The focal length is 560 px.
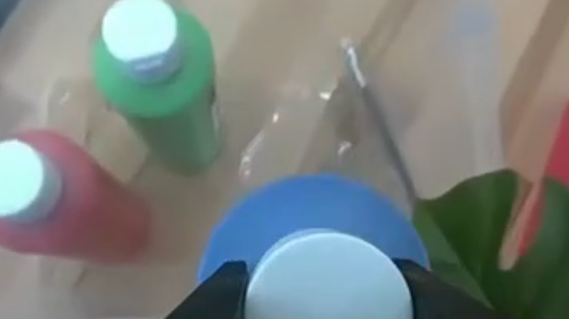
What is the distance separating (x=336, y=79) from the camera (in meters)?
0.378

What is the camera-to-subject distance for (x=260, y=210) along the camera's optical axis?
114 mm

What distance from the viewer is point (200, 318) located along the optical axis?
0.078 metres

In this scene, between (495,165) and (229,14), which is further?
(229,14)

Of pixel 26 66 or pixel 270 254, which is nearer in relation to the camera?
pixel 270 254

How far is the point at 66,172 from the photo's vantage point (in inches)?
8.24

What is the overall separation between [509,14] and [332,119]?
148 mm

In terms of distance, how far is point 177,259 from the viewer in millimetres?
348

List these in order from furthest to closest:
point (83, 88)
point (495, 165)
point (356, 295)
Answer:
point (83, 88)
point (495, 165)
point (356, 295)

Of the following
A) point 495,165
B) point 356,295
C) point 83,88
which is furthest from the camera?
point 83,88

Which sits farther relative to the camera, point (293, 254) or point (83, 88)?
point (83, 88)

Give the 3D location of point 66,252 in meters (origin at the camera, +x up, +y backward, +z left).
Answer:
(-0.040, -0.233, 0.093)

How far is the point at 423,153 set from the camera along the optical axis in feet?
1.219

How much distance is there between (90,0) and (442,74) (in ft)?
0.802

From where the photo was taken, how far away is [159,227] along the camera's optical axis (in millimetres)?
352

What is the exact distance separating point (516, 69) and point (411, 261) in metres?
0.326

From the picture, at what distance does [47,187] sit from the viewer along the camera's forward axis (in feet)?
0.636

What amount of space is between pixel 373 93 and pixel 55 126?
8.30 inches

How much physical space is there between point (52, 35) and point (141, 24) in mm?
202

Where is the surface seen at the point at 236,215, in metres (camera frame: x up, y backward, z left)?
(-0.012, -0.115, 0.010)

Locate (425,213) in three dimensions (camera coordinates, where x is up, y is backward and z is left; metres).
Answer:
(-0.020, -0.209, -0.052)

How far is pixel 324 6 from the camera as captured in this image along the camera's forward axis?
0.389 metres

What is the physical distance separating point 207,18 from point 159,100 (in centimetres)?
17.4
